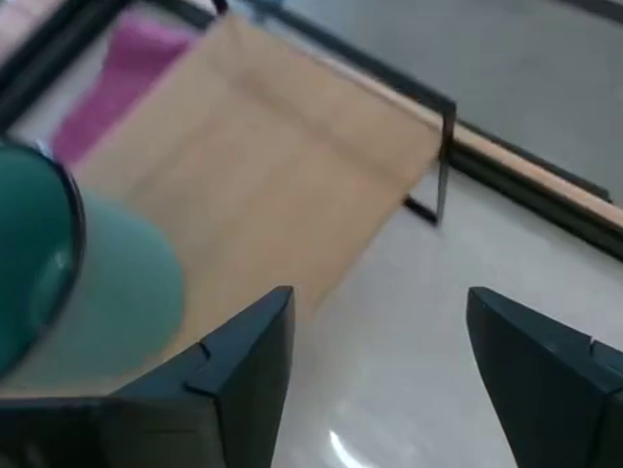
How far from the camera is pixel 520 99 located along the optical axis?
4.079 ft

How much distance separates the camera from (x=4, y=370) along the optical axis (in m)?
0.174

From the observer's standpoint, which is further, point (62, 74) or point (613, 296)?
point (62, 74)

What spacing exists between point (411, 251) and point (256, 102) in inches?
7.52

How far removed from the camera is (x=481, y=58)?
1324mm

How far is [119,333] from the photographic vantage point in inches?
8.41

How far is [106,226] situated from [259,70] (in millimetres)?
159

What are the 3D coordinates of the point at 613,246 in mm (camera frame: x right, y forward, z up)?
(256, 338, -11)

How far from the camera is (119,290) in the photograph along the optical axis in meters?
0.203

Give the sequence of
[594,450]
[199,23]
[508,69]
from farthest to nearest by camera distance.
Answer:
[508,69], [199,23], [594,450]

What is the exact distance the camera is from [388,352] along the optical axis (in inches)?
14.34

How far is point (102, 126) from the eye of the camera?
1.630 ft

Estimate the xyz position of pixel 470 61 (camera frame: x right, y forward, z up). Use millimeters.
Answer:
(511, 1329, 553)

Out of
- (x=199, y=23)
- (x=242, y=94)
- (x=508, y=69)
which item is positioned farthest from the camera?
(x=508, y=69)

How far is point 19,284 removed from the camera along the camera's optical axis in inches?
9.71

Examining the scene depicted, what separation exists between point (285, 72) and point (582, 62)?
134.2 cm

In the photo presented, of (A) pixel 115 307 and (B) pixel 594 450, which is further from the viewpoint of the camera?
(A) pixel 115 307

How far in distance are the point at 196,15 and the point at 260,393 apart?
0.557 meters

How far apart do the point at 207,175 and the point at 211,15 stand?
33.1cm

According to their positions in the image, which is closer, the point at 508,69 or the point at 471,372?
the point at 471,372

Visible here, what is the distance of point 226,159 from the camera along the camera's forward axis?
0.932 feet

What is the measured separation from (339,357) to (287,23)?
26.4cm

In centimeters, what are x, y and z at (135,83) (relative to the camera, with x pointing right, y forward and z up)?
(-19.8, 50.5, 17.0)
